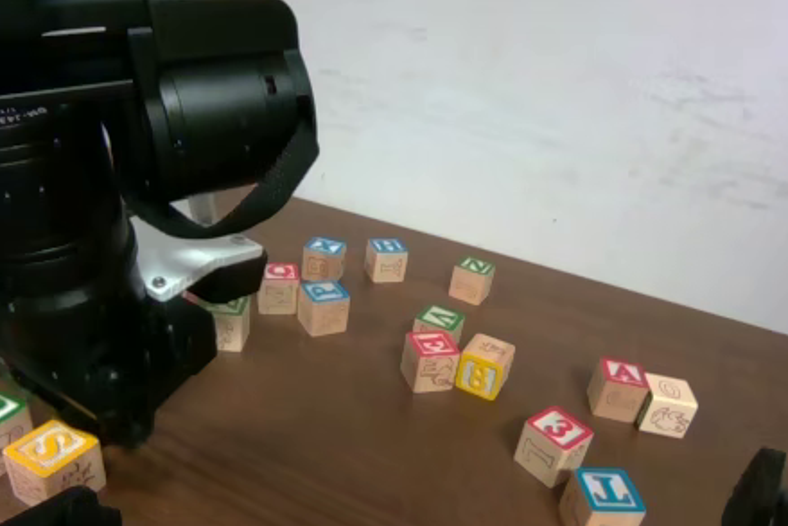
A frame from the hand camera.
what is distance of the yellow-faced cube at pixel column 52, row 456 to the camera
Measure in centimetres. 27.8
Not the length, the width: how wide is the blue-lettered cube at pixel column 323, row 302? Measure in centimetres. 3.8
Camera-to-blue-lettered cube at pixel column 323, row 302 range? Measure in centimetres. 43.5
